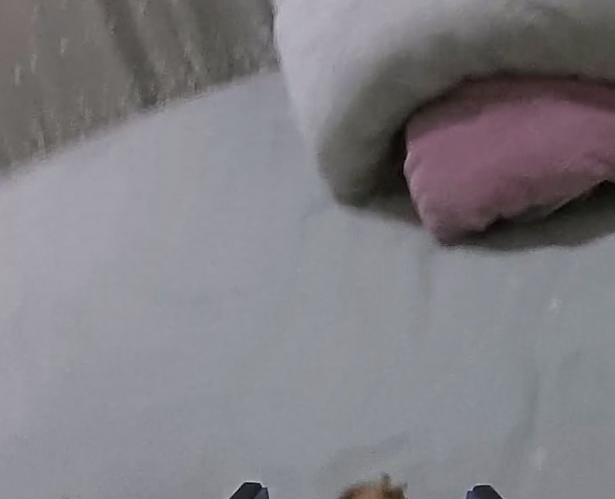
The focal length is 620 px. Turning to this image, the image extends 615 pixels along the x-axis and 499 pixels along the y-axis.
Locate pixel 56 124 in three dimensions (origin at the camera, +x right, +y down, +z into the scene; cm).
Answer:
(-102.5, -53.6, 237.4)

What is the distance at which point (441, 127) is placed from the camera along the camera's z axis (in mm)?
346

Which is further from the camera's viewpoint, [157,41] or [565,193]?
[157,41]

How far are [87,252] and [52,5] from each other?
2036 mm

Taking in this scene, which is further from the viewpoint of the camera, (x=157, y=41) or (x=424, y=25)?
(x=157, y=41)

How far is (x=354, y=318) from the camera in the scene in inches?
12.21

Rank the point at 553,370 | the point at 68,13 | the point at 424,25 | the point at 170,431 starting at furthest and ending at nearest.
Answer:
the point at 68,13 > the point at 424,25 > the point at 170,431 > the point at 553,370

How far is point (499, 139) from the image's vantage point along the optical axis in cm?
32.3

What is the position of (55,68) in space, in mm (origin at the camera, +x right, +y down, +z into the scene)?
(-1008, -748, 2282)

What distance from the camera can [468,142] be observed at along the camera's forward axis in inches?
13.09

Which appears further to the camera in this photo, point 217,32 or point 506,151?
point 217,32

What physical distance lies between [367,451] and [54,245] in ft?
1.74

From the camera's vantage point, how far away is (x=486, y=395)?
22.7 cm

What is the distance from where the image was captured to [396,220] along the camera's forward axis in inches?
15.59

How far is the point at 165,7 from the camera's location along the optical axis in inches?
85.60

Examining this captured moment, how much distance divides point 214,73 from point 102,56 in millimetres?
454

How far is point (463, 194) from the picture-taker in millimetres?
340

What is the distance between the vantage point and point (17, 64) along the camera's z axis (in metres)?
2.27

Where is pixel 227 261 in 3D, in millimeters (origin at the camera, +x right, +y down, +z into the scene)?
(-56, 7, 431)

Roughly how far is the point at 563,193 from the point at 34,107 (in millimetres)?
2451

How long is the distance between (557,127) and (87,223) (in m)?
0.52

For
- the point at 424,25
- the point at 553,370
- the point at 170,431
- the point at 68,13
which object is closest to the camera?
the point at 553,370

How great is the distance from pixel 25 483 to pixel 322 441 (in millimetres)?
162
